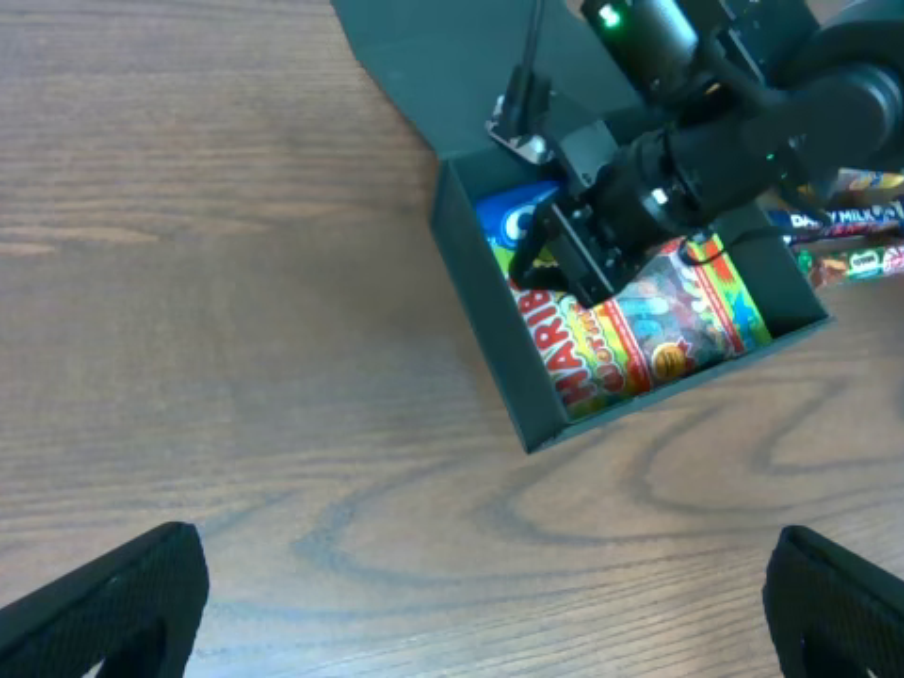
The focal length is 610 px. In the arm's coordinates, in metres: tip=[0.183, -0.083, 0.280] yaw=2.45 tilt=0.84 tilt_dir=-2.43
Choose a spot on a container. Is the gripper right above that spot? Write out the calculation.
Container: pixel (515, 368)
Spot straight below the gripper: (386, 570)
Error right in the image ~ 0.070 m
Error up in the image ~ 0.119 m
Image right, in the arm's axes = (cos(yaw), sin(yaw)) = (cos(2.45), sin(2.45)) = (-0.770, 0.638)
Image up, in the arm's axes = (-sin(yaw), cos(yaw)) = (-0.638, -0.770)
Move = error right * image right + error up * image up = 0.070 * (-0.770, 0.638) + 0.119 * (-0.638, -0.770) = (-0.130, -0.047) m
New position = tip + move = (0.183, -0.083) + (-0.130, -0.047) = (0.053, -0.130) m
Length of the move = sqrt((-0.130)**2 + (-0.047)**2) = 0.138 m
Lined up (within 0.02 m)? 0.138 >= 0.02, so no
